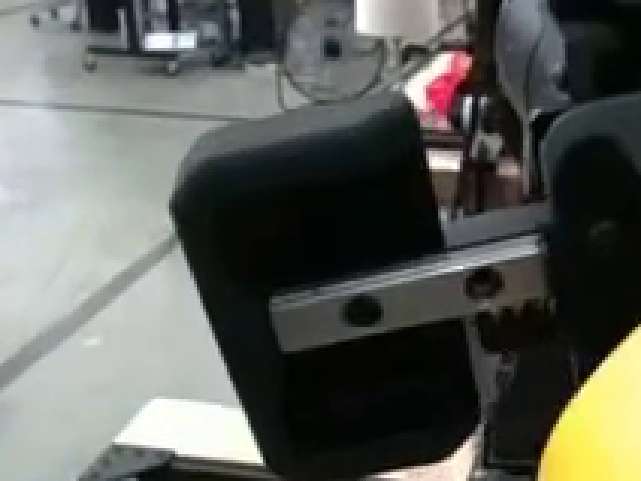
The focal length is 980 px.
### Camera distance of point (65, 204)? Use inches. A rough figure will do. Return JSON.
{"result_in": 160}

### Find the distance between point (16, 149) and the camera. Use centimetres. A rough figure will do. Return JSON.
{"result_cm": 474}

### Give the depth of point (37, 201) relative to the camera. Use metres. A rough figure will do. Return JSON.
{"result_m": 4.10}

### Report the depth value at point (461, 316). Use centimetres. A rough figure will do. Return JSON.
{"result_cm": 16}

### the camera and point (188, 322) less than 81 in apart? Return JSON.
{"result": false}

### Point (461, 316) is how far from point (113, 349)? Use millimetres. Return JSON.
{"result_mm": 2830}

